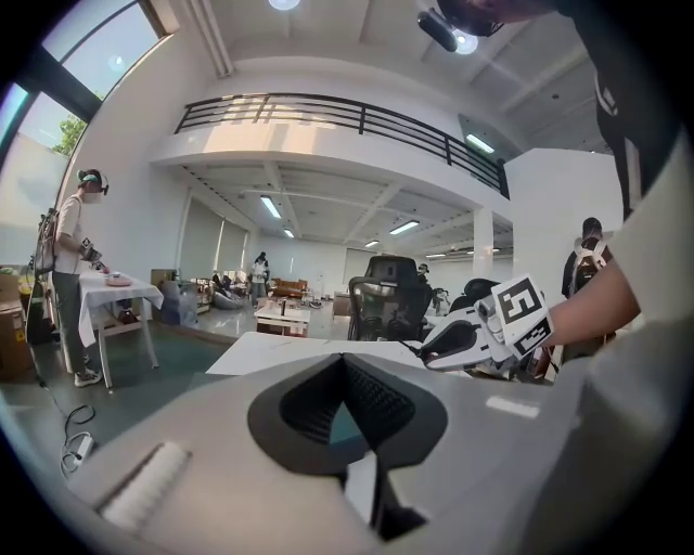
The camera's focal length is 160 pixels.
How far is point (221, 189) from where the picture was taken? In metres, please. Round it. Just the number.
3.0

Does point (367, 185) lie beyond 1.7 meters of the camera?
Yep

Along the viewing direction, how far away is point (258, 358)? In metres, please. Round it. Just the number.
0.4

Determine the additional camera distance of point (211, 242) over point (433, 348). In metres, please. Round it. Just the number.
3.5

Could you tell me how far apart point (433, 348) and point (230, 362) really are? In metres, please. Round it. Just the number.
0.4

